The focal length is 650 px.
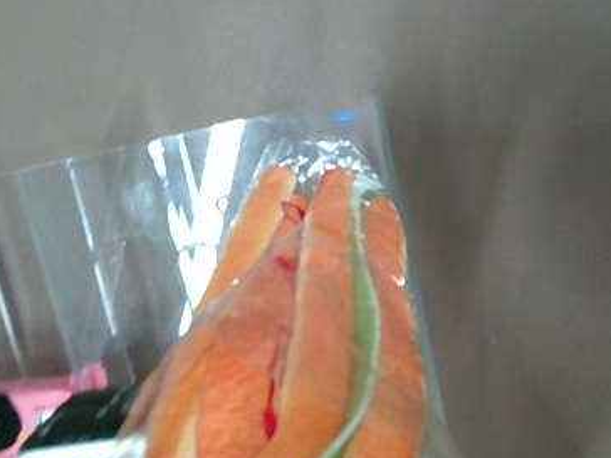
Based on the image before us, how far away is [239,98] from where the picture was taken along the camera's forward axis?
1.176ft

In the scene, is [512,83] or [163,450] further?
[512,83]

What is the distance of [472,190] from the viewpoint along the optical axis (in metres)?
0.355

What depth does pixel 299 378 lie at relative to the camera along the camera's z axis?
0.124 m

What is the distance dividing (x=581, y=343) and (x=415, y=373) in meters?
0.274

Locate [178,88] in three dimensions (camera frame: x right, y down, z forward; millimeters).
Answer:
(-70, -78, 361)

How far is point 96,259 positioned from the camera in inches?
15.14

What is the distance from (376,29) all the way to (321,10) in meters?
0.031

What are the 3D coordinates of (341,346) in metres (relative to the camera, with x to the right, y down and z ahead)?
(0.007, 0.024, 0.130)

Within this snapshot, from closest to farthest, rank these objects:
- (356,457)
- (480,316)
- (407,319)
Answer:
1. (356,457)
2. (407,319)
3. (480,316)

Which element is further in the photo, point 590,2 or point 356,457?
point 590,2

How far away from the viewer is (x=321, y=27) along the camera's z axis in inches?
13.65

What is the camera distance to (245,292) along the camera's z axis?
0.145 meters

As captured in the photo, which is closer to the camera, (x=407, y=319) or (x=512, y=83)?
(x=407, y=319)

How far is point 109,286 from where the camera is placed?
0.387 metres

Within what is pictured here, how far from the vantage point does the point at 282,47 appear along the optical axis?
13.81 inches

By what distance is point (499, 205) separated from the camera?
0.355 m

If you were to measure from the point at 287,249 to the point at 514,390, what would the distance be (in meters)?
0.265

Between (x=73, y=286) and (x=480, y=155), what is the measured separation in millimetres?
247

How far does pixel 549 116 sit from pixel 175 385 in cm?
28.3

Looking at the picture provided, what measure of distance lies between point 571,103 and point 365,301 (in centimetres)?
25.3

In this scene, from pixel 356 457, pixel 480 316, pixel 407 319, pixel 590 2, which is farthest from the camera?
pixel 480 316

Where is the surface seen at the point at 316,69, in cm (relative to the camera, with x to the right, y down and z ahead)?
(0.6, -8.7, 35.1)
